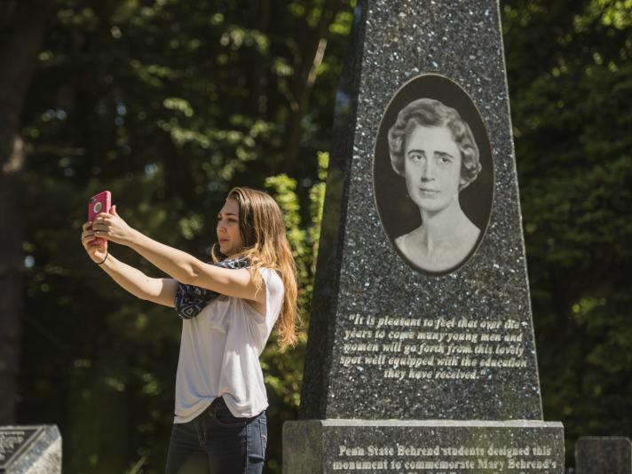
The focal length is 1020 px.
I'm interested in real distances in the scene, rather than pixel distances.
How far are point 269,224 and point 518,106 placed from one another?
9615 mm

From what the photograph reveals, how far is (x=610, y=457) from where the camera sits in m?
7.36

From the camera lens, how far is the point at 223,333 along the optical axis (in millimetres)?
3550

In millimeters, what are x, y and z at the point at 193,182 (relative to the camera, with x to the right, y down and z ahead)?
(-2227, -989, 18430)

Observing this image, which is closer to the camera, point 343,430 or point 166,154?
point 343,430

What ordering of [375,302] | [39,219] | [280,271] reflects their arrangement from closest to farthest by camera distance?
[280,271] → [375,302] → [39,219]

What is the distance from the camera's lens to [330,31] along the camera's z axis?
18892 millimetres

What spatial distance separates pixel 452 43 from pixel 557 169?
8160mm

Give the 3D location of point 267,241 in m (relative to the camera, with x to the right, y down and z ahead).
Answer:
(-0.18, 0.02, 3.73)

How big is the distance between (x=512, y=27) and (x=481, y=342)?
997 cm

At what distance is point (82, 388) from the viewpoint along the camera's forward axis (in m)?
16.9

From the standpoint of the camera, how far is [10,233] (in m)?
15.7

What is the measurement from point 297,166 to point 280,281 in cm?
1442

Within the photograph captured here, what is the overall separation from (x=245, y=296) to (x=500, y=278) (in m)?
1.69

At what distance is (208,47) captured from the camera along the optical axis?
18.7 metres

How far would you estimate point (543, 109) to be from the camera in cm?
1281

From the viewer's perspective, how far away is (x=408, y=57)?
15.8ft

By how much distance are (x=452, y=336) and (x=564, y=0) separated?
9.94 metres

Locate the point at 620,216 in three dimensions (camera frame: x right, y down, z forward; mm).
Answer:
(3599, -247, 12060)

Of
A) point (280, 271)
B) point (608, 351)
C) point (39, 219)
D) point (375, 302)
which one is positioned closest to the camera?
point (280, 271)

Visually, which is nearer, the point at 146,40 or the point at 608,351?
the point at 608,351

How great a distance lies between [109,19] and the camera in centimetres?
1739

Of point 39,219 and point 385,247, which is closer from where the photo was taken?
point 385,247
